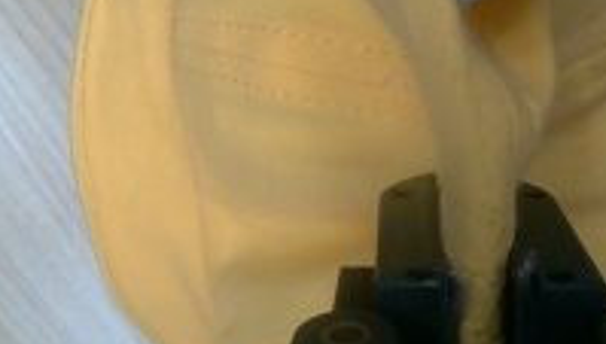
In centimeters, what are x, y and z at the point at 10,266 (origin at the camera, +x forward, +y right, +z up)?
(24.2, -9.9, -3.3)

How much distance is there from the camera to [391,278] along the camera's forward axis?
0.254 ft

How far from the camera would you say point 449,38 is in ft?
0.27

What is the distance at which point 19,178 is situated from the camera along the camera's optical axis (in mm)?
242

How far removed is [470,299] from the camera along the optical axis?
0.08m

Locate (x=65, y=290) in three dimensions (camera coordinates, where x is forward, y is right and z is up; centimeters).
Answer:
(24.2, -8.1, -4.2)

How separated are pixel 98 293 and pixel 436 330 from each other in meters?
0.19

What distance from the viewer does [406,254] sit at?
8.2cm

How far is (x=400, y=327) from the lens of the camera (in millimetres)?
77

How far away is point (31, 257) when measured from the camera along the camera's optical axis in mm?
242

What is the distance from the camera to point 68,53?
24.2 centimetres

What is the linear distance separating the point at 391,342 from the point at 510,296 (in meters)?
0.02

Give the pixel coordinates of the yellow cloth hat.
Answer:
(254, 126)

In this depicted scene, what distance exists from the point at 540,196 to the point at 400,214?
0.079 ft
